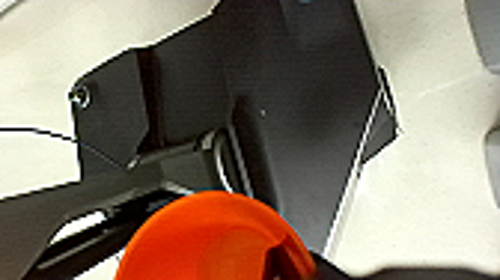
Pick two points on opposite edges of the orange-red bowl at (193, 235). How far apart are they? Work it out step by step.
Real size ≈ 8.2 cm
Edge pixels: (135, 235), (296, 235)
Size in pixels = 296 - 135 = 161 px
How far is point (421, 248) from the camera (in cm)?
64.2
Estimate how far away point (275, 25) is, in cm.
44.3
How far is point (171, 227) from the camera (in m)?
0.145
